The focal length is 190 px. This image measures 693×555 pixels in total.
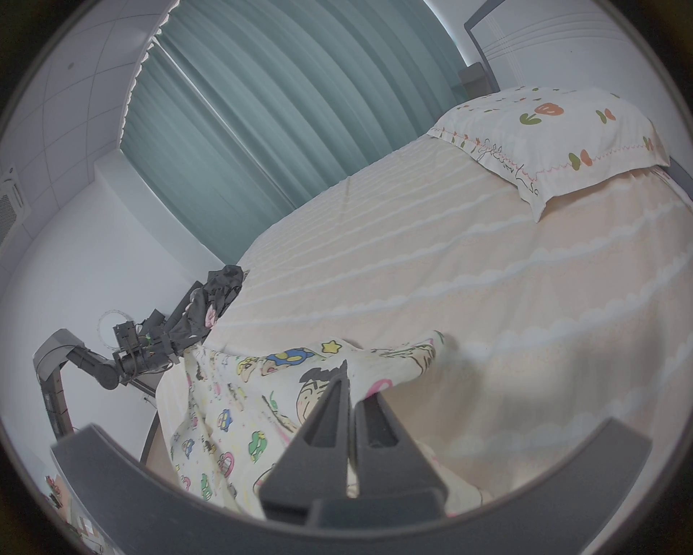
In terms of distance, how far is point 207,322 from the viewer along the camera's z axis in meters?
0.651

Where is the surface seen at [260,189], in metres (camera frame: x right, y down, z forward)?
(-0.783, -0.812, 1.516)

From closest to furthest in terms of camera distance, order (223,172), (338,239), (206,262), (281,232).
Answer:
(338,239)
(281,232)
(223,172)
(206,262)

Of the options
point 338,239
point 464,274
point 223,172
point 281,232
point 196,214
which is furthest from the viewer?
point 196,214

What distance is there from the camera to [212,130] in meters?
1.124

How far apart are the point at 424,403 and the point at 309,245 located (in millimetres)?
505

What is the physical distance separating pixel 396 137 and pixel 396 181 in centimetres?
88.1

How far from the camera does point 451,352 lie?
0.141 meters

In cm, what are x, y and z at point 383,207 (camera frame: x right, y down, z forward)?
(9.0, -17.3, 43.3)

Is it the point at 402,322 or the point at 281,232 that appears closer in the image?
the point at 402,322

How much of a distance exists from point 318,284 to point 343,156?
1.236 meters

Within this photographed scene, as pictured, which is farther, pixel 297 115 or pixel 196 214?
pixel 196 214

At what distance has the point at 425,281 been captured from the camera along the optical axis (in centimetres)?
21.3

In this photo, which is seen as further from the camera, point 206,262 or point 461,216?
point 206,262

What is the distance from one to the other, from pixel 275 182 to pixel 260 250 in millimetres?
781

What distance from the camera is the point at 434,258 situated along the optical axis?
9.02 inches

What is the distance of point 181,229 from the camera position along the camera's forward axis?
1.976 meters

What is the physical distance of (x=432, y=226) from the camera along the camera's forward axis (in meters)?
0.274

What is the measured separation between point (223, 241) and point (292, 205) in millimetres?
1200

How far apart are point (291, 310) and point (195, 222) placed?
2.520 meters

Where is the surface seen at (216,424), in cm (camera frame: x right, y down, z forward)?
(-23.7, 26.6, 24.4)

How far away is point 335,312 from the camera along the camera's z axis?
0.273m

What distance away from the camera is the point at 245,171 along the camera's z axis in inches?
55.10
